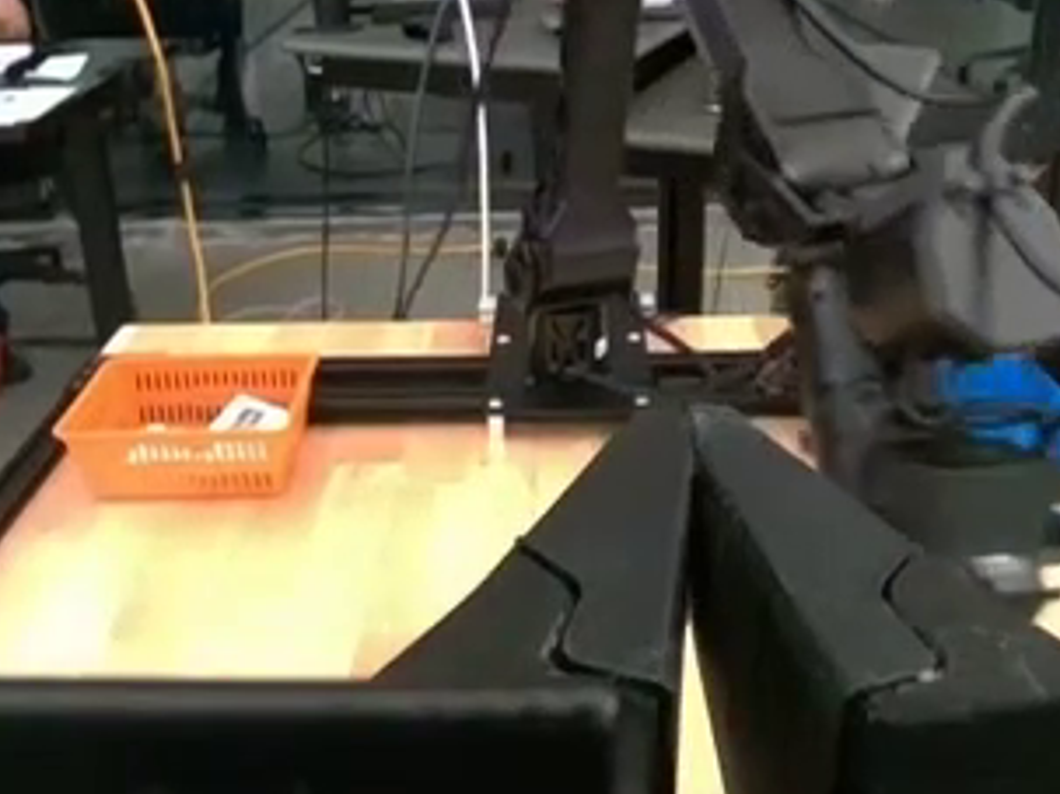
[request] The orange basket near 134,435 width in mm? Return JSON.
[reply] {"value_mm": 157}
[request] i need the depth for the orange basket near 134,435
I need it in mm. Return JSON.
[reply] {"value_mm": 735}
